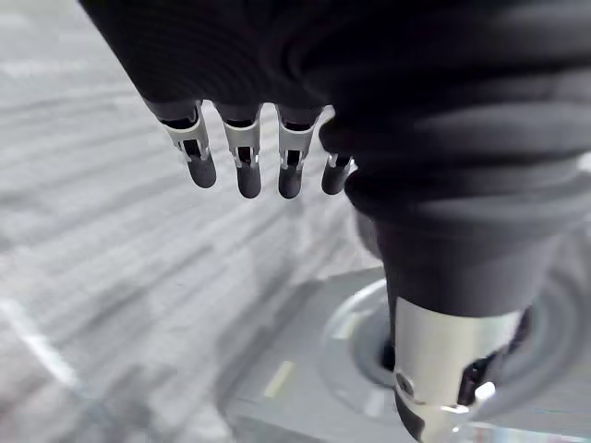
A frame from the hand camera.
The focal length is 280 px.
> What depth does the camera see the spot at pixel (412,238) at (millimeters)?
I'd estimate 75 millimeters.
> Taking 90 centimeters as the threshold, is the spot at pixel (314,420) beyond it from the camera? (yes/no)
No
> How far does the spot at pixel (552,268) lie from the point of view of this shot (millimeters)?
About 548 millimeters.
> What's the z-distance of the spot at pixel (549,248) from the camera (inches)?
The camera is 3.0 inches from the spot at pixel (549,248).
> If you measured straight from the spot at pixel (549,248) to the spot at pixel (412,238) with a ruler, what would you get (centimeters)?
roughly 3.7 centimeters
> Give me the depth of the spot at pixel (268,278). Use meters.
The depth is 0.768 meters.
